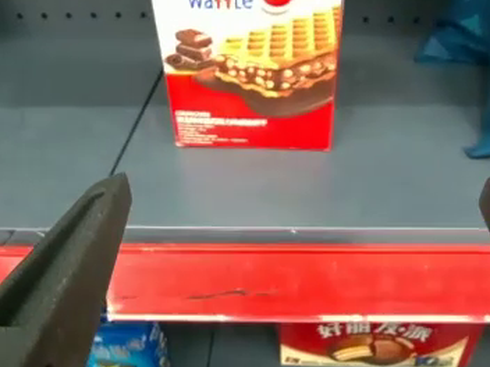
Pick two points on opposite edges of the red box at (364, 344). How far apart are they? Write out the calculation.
Actual size: about 25.6 cm
Endpoints: (280, 343), (472, 347)
Size in pixels = sqrt((472 - 280)^2 + (347 - 343)^2) = 192 px
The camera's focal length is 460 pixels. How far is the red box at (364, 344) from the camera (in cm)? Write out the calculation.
Distance = focal length * actual size / size in pixels = 460 * 25.6 / 192 = 61.3 cm
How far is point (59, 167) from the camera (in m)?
0.283
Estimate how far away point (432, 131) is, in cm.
32.0
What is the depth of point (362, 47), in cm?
44.8
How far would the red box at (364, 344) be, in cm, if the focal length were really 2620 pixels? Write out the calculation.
Distance = focal length * actual size / size in pixels = 2620 * 25.6 / 192 = 349.3 cm
